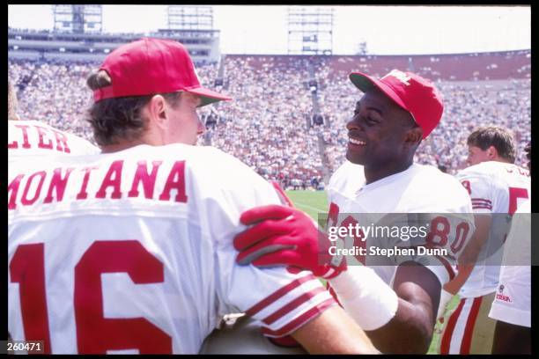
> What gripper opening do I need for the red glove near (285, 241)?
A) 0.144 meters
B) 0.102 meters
B)
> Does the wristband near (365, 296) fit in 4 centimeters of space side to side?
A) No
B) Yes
A)
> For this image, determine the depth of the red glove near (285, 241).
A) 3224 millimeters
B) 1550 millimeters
B)
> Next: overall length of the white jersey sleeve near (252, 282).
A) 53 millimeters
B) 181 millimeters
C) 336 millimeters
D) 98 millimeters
C)
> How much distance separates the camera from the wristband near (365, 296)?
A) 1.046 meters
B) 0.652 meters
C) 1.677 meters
C)
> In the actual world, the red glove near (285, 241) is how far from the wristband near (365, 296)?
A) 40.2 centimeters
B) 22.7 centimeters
B)
